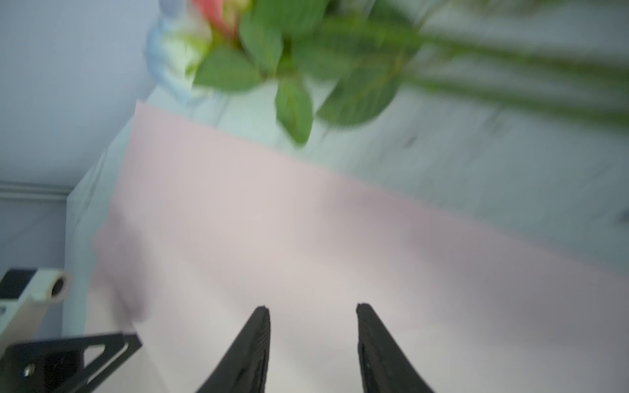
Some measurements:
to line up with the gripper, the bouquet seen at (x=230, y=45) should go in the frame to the right.
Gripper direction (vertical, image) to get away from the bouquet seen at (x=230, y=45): down.
